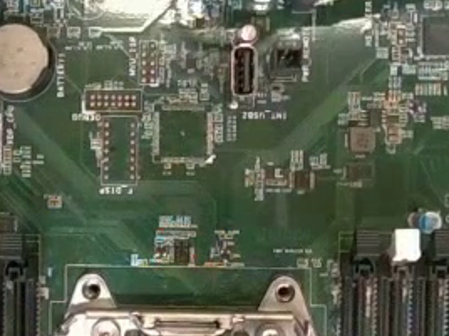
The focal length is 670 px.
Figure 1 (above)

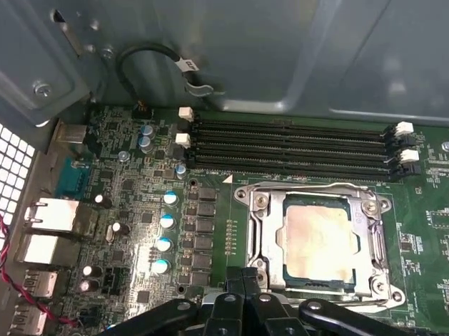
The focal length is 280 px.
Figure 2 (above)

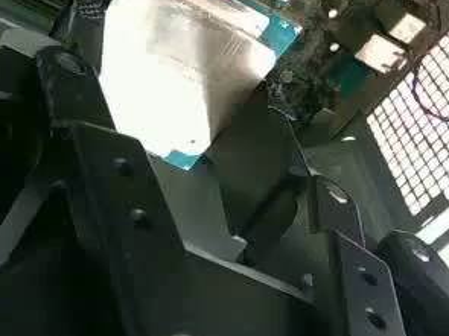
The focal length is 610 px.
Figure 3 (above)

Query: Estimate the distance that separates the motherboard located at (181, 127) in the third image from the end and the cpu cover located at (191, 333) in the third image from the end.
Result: 2.3 inches
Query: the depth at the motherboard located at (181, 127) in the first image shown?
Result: 7.7 inches
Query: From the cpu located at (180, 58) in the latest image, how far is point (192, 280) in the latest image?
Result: 3.3 inches
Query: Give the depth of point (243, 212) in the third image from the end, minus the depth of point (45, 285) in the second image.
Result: 1.8 inches
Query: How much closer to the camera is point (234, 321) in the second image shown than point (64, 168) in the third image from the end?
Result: 3.9 inches
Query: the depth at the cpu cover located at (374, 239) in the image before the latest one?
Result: 6.7 inches
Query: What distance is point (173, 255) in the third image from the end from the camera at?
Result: 7.5 inches
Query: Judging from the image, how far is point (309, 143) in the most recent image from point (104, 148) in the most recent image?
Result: 11.4 inches
